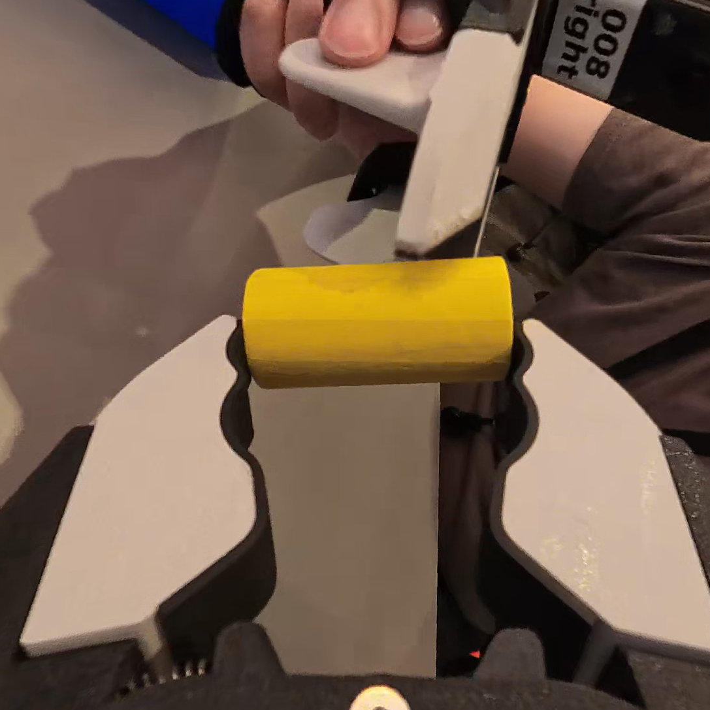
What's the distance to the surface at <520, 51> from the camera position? around 12.0 centimetres
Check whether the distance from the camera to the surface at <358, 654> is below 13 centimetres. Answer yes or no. no
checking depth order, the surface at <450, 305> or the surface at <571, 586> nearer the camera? the surface at <571, 586>
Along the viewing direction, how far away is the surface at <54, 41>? around 29.1 centimetres
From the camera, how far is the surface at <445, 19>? around 13.6 centimetres
